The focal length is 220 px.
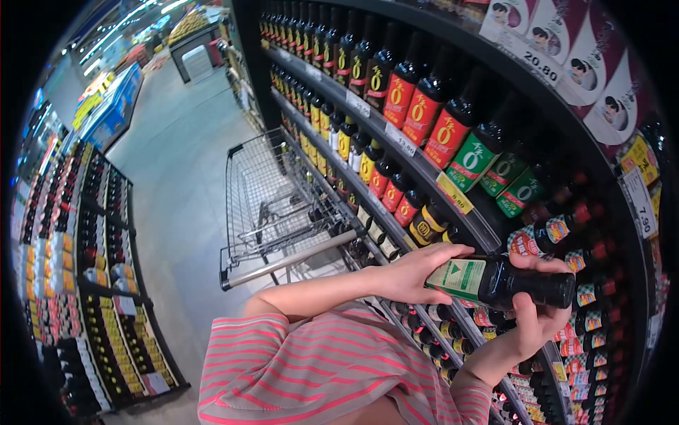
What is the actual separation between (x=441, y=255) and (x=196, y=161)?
2315 millimetres

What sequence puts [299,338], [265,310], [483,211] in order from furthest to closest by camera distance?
[483,211] > [265,310] > [299,338]

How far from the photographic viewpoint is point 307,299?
0.32 metres

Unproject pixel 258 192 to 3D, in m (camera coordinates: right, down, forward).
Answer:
(-0.485, -0.180, 1.160)

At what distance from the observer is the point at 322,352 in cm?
22.7

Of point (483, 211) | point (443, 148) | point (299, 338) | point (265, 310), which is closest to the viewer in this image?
point (299, 338)

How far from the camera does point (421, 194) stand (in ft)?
1.69

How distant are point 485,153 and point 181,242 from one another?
205.4cm

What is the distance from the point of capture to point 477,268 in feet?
0.71

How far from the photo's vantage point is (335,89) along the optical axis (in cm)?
50.4

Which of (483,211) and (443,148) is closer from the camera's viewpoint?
(443,148)

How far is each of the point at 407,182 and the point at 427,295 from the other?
0.34 metres

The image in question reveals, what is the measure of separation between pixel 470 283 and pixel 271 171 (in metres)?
1.19

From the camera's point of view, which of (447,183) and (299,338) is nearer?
(299,338)

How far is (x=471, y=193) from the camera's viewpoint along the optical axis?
411mm

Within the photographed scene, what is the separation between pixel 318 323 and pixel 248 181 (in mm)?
1076

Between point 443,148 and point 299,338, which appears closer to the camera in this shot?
point 299,338

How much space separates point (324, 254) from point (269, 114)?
974 mm

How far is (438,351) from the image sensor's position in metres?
0.94

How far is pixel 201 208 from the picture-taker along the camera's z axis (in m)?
1.57

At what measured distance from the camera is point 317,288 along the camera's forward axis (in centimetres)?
32.0

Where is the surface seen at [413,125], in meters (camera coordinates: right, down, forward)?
(0.139, -0.195, 0.383)

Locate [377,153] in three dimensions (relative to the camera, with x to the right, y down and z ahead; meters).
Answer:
(0.100, -0.206, 0.603)
